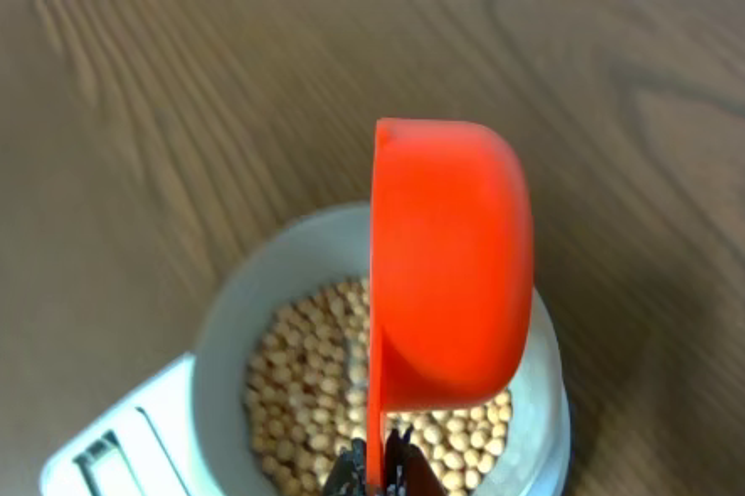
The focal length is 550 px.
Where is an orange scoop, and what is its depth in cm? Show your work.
Location: (449, 204)
Opposite edges: (371, 302), (529, 306)
Size in the image = √((529 − 371)² + (306 − 302)²) = 158 px
Physical size ≈ 2.9 cm
Depth = focal length × physical size ÷ size in the image = 550 × 2.9 ÷ 158 = 10.1 cm
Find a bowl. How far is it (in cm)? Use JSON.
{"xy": [315, 254], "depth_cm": 20.4}
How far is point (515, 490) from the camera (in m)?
0.160
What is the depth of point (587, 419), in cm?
23.7
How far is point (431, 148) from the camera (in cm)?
10.4
